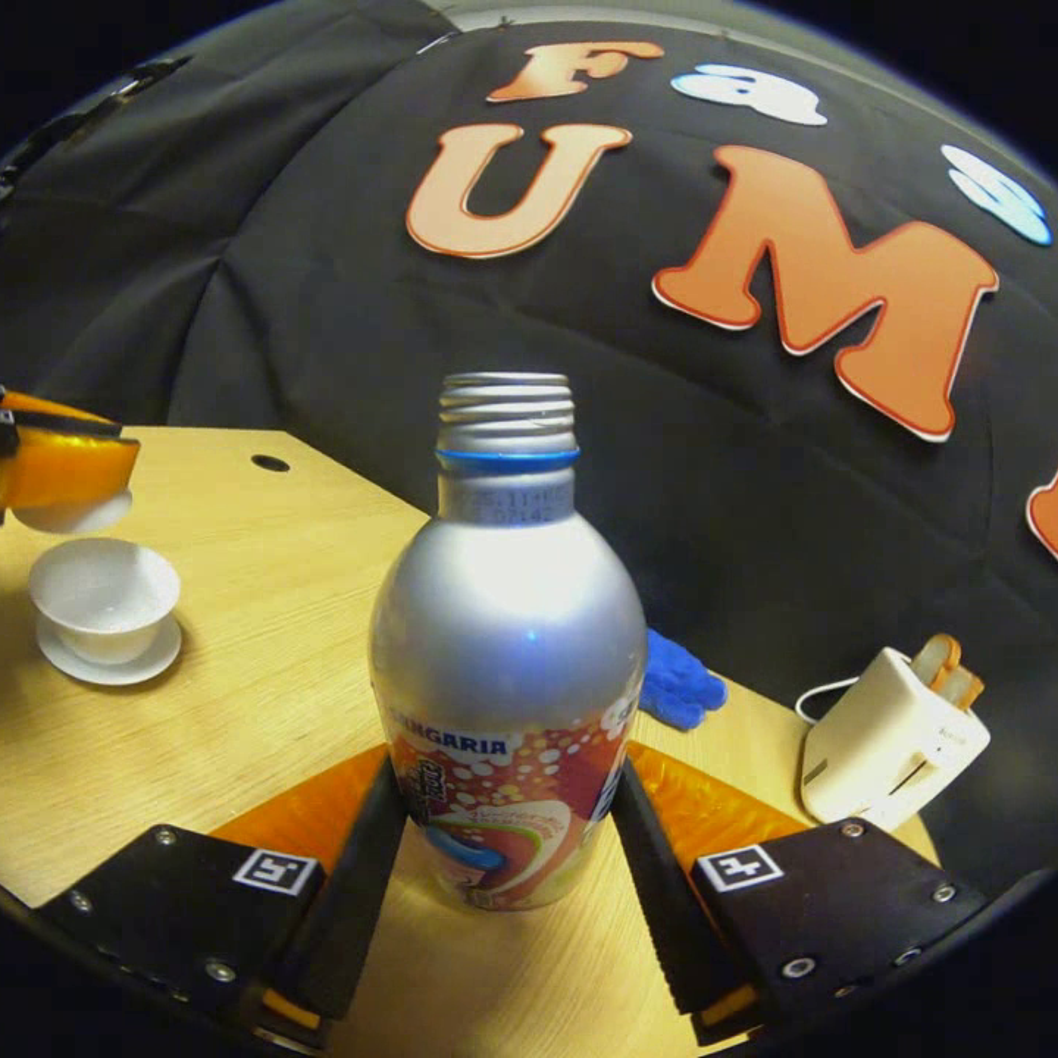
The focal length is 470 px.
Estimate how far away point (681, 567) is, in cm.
48.2
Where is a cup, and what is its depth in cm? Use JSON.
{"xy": [96, 578], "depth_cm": 18.3}
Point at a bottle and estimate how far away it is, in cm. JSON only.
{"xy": [507, 637], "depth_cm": 8.0}
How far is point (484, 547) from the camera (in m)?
0.086
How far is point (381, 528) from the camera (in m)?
0.503
